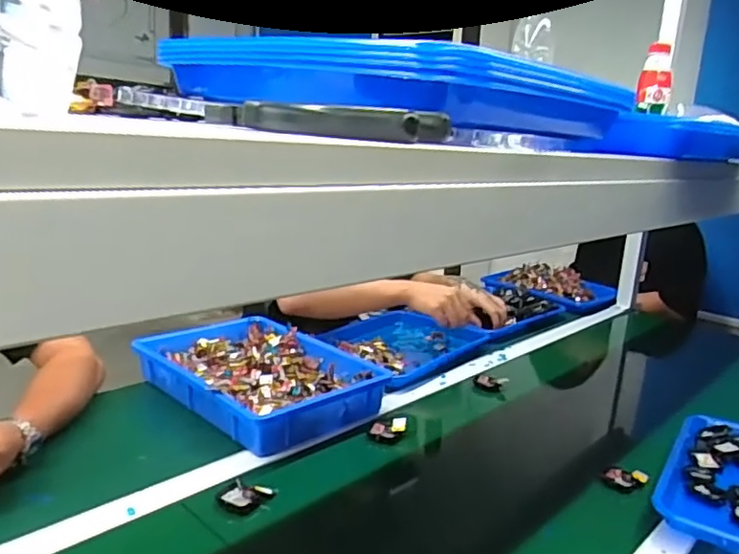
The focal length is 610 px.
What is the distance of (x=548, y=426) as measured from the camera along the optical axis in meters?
1.832

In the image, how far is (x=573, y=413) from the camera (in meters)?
1.753

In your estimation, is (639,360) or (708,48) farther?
(639,360)

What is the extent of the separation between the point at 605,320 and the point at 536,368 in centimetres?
35.9

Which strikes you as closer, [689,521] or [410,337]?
[689,521]

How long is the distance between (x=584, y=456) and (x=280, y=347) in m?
1.109

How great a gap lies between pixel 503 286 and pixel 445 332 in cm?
35.2

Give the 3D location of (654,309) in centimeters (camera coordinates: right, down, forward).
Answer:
(81.0, 9.3, 168.1)

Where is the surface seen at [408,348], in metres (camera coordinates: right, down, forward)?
(0.078, 0.142, 1.196)

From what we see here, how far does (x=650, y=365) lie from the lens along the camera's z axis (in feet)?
6.394

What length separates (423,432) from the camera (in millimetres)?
850

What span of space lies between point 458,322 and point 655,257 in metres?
0.873

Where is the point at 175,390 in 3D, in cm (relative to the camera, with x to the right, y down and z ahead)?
(-27.9, 16.6, 90.4)

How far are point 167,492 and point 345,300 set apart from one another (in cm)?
50.4

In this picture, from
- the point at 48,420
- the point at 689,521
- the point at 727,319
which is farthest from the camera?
the point at 727,319

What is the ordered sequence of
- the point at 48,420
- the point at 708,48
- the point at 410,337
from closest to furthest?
the point at 48,420, the point at 410,337, the point at 708,48

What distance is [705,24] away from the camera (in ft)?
5.472

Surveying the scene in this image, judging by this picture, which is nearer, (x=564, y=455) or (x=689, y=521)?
(x=689, y=521)

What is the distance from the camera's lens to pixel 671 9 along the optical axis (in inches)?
53.37

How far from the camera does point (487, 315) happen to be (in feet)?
4.203

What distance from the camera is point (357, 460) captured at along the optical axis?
83.2cm

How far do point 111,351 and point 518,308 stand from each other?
0.845 meters

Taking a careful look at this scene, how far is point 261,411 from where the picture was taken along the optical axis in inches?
31.53
